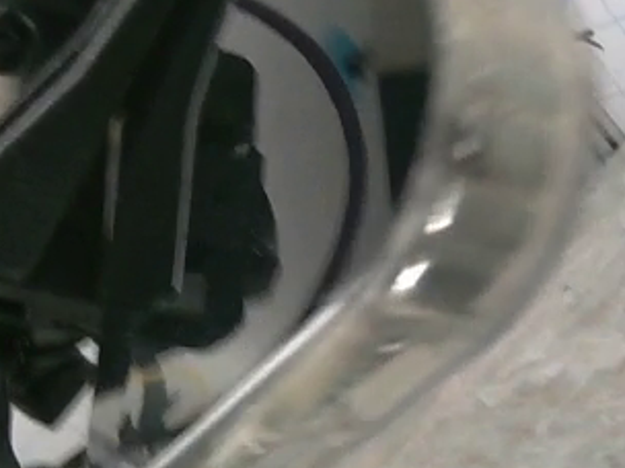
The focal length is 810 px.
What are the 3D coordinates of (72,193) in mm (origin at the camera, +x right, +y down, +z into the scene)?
(-39, -6, 131)

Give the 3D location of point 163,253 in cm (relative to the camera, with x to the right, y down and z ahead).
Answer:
(-2.5, 0.3, 13.8)

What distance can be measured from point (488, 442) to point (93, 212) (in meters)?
0.493

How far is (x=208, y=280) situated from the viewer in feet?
0.522

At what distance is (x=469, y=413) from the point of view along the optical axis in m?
0.635

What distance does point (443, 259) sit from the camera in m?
0.047

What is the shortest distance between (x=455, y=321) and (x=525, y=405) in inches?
22.43

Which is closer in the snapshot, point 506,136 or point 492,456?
point 506,136

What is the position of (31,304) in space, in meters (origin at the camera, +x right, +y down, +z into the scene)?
(-0.052, 0.013, 0.150)

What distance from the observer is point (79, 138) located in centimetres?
12.3

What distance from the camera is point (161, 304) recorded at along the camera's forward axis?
0.479 feet

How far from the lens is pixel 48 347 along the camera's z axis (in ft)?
0.626

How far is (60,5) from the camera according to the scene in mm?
150

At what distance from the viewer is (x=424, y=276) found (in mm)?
47

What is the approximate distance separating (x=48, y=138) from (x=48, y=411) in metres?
0.119

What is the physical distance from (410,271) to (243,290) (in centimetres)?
12.0

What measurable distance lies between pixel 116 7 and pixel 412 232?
0.260 feet

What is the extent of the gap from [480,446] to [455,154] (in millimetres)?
578

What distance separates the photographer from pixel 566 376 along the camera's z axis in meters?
0.576

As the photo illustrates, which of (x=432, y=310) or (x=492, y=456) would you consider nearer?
(x=432, y=310)

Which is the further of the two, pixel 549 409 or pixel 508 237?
pixel 549 409
